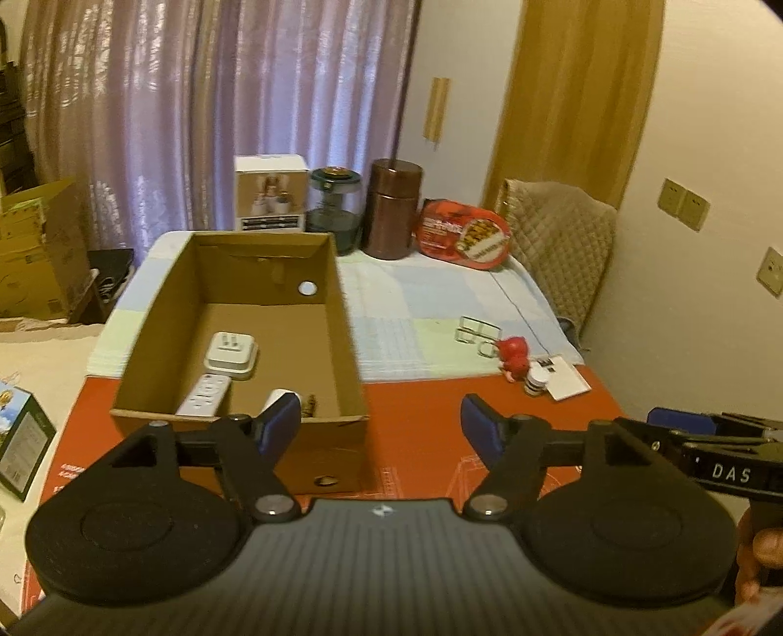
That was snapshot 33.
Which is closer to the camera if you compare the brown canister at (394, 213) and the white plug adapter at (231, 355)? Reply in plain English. Out of the brown canister at (394, 213) and the white plug adapter at (231, 355), closest to the camera is the white plug adapter.
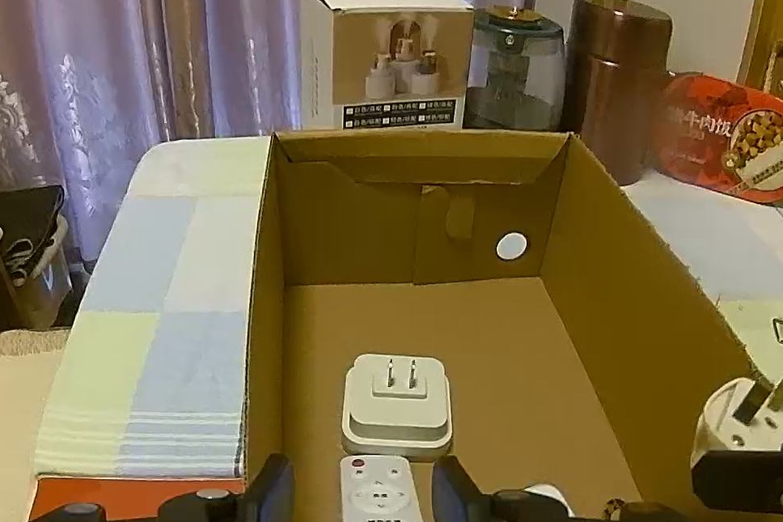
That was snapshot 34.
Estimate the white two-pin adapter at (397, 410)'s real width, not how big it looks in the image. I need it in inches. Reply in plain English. The true width of the white two-pin adapter at (397, 410) is 2.4 inches.
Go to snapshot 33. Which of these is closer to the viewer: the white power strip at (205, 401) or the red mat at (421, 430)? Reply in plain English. Between the white power strip at (205, 401) and the red mat at (421, 430), the one more in the foreground is the white power strip.
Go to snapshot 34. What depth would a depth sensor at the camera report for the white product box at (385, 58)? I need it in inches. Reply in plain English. The depth of the white product box at (385, 58) is 19.4 inches.
